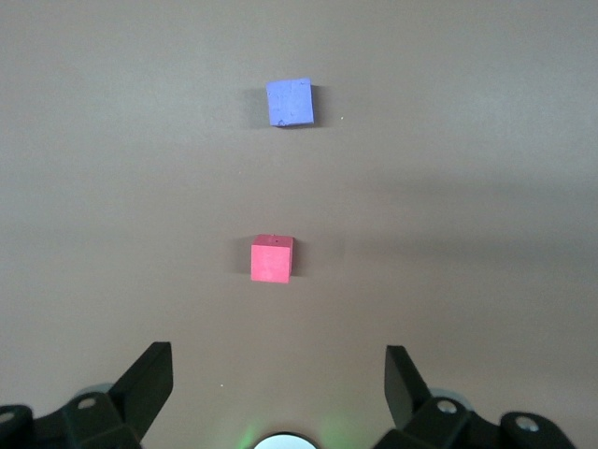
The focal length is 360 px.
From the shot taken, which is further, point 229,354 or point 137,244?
point 229,354

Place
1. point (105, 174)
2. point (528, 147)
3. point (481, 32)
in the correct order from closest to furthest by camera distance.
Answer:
point (481, 32)
point (528, 147)
point (105, 174)

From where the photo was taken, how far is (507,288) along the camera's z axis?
615 millimetres

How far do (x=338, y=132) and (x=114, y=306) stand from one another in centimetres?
50.4

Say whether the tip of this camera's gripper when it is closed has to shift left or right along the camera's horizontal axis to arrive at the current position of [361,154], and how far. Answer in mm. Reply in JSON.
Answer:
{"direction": "right", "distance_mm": 104}

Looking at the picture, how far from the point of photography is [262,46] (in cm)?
54.1

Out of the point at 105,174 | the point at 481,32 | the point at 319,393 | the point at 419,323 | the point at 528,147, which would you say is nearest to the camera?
the point at 481,32

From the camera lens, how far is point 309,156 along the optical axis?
0.58 m

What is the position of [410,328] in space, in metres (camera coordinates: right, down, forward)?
(0.193, 0.178, 0.641)

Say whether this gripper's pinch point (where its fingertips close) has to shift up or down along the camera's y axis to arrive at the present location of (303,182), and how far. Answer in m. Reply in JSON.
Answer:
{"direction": "up", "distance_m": 0.136}

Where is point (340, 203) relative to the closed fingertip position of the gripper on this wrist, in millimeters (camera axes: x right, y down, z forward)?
(73, -103, 429)

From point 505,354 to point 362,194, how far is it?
393 millimetres

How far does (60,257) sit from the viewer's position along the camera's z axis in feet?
2.10

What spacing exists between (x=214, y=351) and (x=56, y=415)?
0.60 metres

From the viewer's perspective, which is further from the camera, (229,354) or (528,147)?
(229,354)

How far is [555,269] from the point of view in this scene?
1.978ft

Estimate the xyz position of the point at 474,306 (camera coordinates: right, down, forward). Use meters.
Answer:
(0.299, 0.135, 0.625)

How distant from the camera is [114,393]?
11.6 cm

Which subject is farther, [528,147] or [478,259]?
[478,259]

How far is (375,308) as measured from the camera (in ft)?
2.08

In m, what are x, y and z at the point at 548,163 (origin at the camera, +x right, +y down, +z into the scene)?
(0.387, -0.102, 0.562)

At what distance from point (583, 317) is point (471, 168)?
0.34 meters

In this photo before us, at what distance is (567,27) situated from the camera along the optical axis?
51.6cm

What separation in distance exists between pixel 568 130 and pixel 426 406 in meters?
0.61

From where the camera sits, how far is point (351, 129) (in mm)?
564

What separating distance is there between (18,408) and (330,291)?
1.808 feet

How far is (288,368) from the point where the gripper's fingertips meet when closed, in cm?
54.6
